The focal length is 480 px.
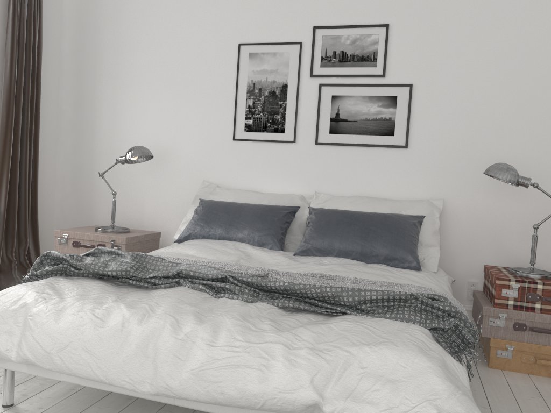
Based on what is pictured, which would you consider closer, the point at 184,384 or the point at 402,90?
the point at 184,384

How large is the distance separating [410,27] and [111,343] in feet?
10.2

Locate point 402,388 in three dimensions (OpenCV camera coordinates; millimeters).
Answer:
(386, 554, 1452)

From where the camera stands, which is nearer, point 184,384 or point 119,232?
point 184,384

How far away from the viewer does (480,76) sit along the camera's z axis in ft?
11.5

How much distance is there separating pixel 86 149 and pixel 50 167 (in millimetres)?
393

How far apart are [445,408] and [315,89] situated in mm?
2898

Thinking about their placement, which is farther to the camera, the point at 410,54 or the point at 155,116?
the point at 155,116

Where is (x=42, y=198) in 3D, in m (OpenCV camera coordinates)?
(-2.16, -0.08, 4.43)

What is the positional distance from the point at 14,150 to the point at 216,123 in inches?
66.0

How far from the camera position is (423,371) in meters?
1.49

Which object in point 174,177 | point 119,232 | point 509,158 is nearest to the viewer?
point 509,158

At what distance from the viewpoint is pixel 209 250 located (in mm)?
3131

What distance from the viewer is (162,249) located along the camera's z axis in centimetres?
326

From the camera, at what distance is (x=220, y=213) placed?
11.4 ft

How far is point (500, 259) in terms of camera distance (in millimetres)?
3496

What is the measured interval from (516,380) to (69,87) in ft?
14.2

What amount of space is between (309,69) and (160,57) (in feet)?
4.45

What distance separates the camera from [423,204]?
3458 mm

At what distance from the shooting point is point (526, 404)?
2.40 meters

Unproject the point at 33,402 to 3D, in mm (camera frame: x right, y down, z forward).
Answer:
(-1063, 862, 2097)

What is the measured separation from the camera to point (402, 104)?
3.65m

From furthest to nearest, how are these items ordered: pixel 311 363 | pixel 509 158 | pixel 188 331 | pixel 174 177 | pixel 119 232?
pixel 174 177 > pixel 119 232 > pixel 509 158 > pixel 188 331 > pixel 311 363
